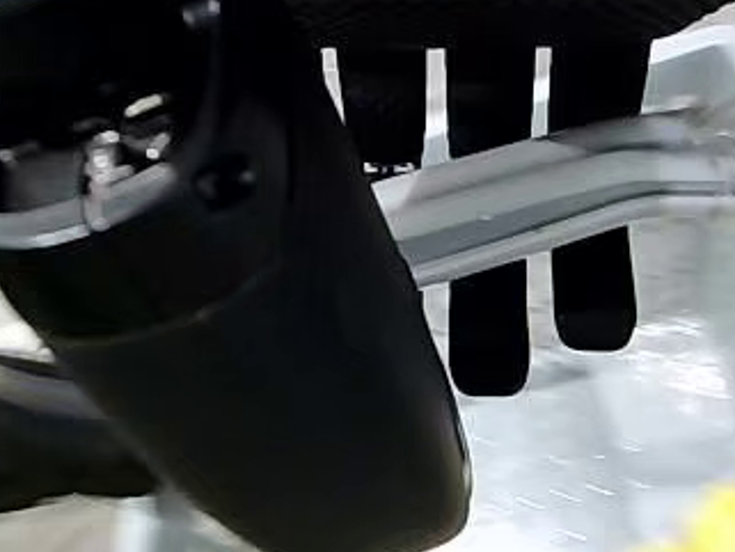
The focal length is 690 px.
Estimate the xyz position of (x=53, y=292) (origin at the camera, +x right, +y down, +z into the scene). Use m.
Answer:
(-0.021, 0.001, 0.049)

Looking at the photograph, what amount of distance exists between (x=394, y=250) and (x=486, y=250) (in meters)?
0.037

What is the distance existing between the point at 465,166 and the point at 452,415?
4.0 cm

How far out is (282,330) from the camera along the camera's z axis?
0.054 m

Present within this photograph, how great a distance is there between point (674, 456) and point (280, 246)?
0.368m

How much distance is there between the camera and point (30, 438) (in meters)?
0.187

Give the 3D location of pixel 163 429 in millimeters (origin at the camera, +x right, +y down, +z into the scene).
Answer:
(-17, 12, 59)

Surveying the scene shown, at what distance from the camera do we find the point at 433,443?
7.0cm

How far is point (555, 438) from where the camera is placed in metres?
0.405

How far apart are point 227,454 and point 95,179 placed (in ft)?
0.085

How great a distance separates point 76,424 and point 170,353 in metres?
0.156

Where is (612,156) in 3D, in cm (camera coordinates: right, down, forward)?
(3.6, -1.7, 9.7)

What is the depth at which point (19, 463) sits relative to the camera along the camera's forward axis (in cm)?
18.6

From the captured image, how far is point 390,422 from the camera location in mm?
65

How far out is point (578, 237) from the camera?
0.322ft

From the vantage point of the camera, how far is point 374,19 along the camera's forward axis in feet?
0.212

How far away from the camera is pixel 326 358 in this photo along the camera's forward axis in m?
0.058

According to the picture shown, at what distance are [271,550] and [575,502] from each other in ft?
1.103
